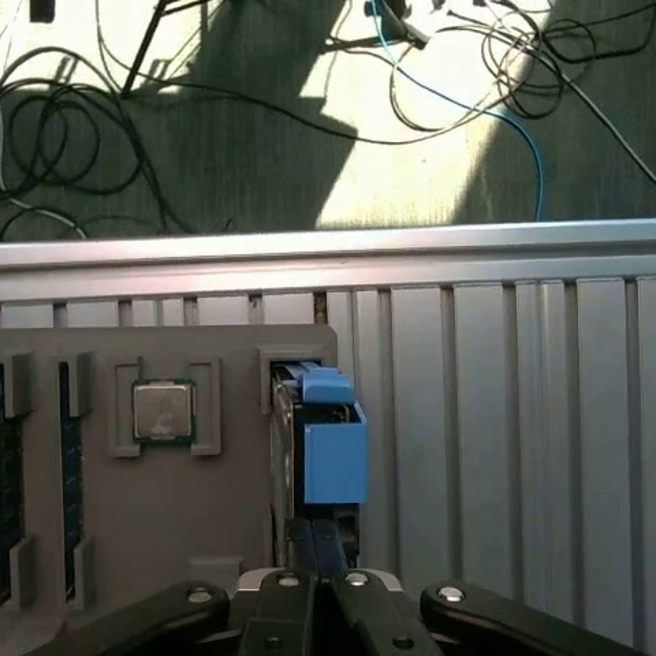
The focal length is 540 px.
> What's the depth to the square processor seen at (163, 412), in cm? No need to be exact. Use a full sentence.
The range from the camera to the square processor seen at (163, 412) is 31 cm.
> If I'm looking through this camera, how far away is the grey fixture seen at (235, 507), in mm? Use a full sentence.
In camera coordinates, the grey fixture seen at (235, 507) has a depth of 327 mm.
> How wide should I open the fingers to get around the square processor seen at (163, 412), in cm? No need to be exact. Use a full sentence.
Edge to edge, the square processor seen at (163, 412) spans 4 cm.
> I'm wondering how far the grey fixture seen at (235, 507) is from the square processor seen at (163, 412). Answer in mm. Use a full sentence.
The Euclidean distance from the square processor seen at (163, 412) to the grey fixture seen at (235, 507) measures 74 mm.
